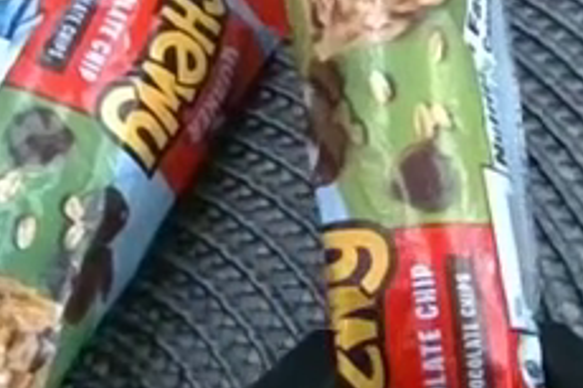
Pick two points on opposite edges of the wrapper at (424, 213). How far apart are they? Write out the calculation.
Real size ≈ 2.3 cm
Endpoints: (323, 225), (524, 202)
Size in the image = √((524 − 323)² + (225 − 202)²) = 202 px
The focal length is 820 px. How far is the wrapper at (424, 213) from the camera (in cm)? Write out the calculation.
Depth = focal length × real size ÷ size in the image = 820 × 2.3 ÷ 202 = 9.3 cm
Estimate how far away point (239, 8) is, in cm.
12.9
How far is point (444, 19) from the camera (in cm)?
9.4
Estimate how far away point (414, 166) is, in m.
0.090
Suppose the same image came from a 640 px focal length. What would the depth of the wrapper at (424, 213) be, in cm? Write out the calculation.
Depth = focal length × real size ÷ size in the image = 640 × 2.3 ÷ 202 = 7.3 cm
